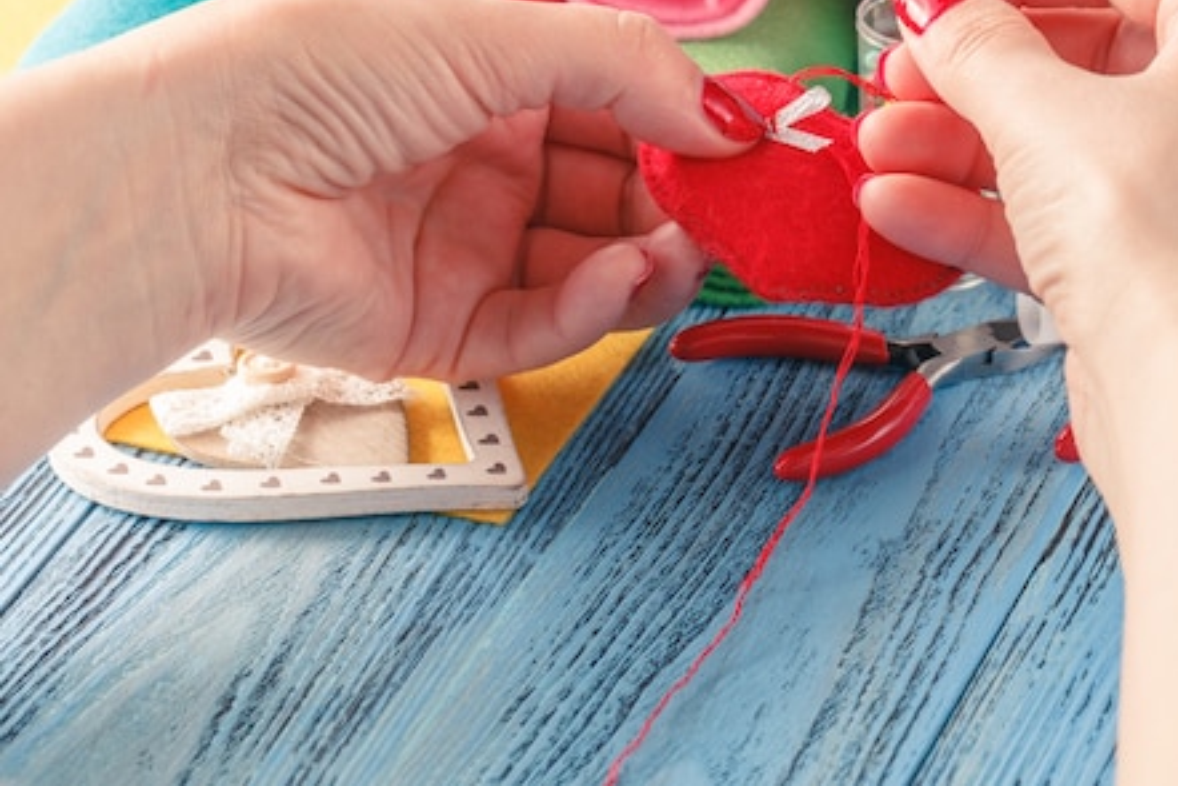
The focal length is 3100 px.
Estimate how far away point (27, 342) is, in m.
0.77
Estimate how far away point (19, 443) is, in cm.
77.7
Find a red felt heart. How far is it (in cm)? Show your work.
Location: (787, 209)
Edge pixels: (643, 147), (926, 297)
Span in pixels = √((926 - 643)² + (297 - 147)²) = 320 px
Actual span ≈ 8.7 cm
Distance from the camera = focal length × actual span / span in pixels = 3100 × 8.7 / 320 = 84.3 cm
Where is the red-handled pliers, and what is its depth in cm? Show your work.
Location: (870, 350)
Edge pixels: (672, 355), (1054, 353)
Span in pixels = √((1054 - 672)² + (355 - 353)²) = 382 px
Actual span ≈ 10.8 cm
Distance from the camera = focal length × actual span / span in pixels = 3100 × 10.8 / 382 = 87.6 cm
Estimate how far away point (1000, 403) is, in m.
0.88
